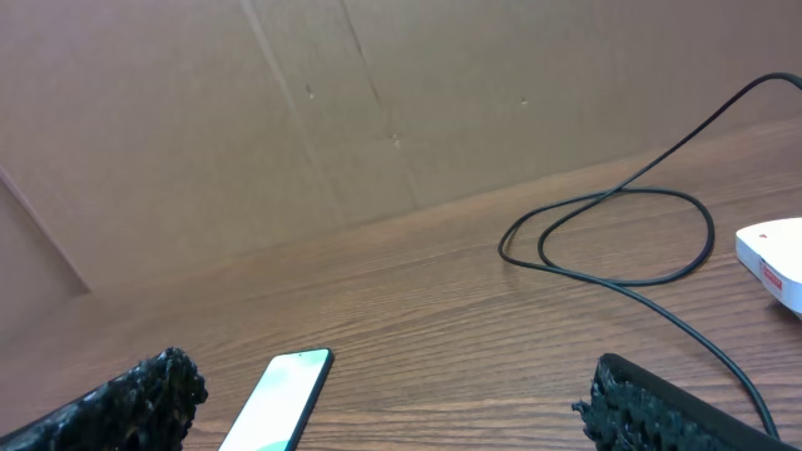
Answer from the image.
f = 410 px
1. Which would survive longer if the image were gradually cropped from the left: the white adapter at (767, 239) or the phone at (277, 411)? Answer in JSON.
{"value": "the white adapter"}
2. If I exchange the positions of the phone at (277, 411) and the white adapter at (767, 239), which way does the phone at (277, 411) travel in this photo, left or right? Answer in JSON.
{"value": "right"}
